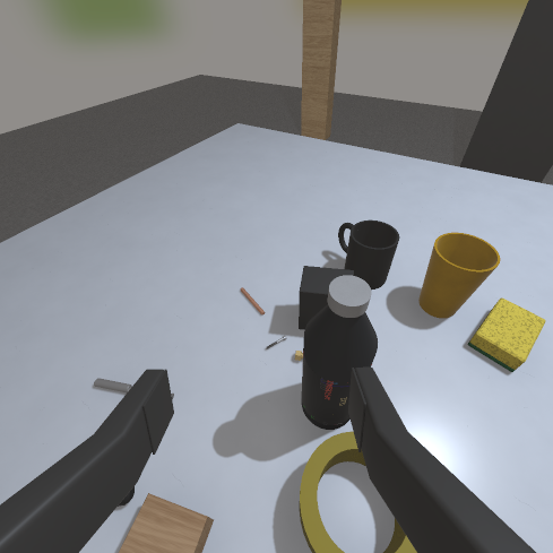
The bottle seen at <336, 352> sits 22.2 cm from the camera.
The block seen at <167, 538> has a depth from the camera of 24.8 cm.
The photo places the cup seen at <455, 279> at a depth of 35.9 cm.
The Euclidean distance from the cup seen at <455, 279> to the mug seen at <366, 257> measures 11.8 cm.
Between the box seen at <316, 291> and pixel <533, 278>, the greater distance from the camera belongs to pixel <533, 278>.
Between pixel <276, 183> and the mug seen at <366, 257>, the one that lies farther from the camera is pixel <276, 183>.
